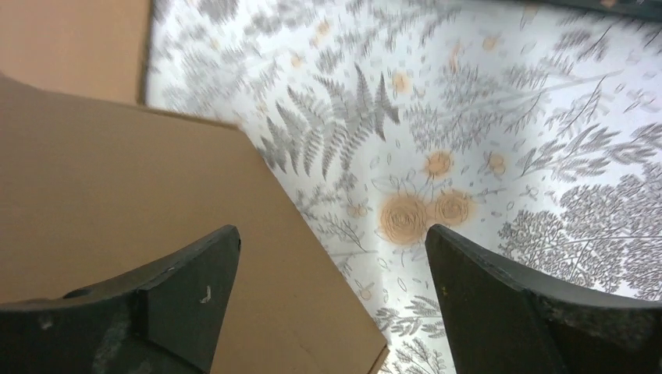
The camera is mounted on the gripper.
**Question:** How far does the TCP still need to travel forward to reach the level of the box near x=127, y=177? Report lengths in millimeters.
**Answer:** 46 millimeters

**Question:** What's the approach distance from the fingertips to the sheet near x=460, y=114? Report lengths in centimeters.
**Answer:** 14.8 centimeters

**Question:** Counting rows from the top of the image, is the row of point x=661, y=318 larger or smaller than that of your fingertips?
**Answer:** Larger

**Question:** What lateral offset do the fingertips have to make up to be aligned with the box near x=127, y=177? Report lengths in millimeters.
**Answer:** Left by 117 millimeters

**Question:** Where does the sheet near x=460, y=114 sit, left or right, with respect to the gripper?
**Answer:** Right

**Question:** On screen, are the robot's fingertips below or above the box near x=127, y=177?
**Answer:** Below

